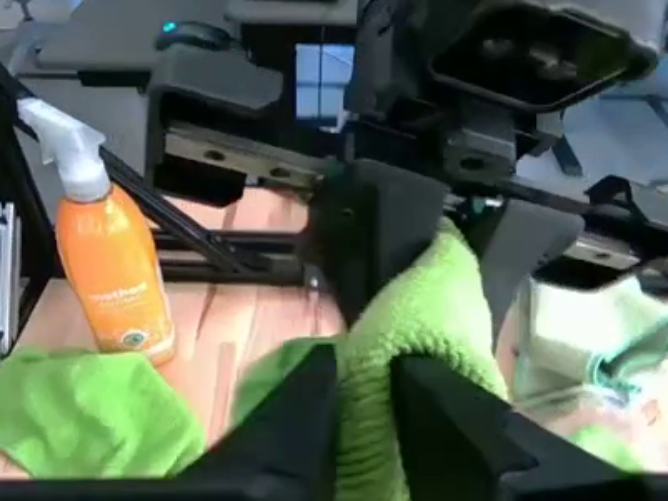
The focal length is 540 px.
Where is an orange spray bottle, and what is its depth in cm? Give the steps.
Position in the image: (100, 228)
Edges: (58, 241), (142, 216)
Size in the image = √((142 - 58)² + (241 - 216)²) = 88 px
Physical size ≈ 6.9 cm
Distance = focal length × physical size / size in the image = 540 × 6.9 / 88 = 42.3 cm
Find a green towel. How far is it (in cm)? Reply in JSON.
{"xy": [79, 411], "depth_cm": 46.1}
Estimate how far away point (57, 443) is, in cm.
46.0
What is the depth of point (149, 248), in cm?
46.8
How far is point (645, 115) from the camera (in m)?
2.766
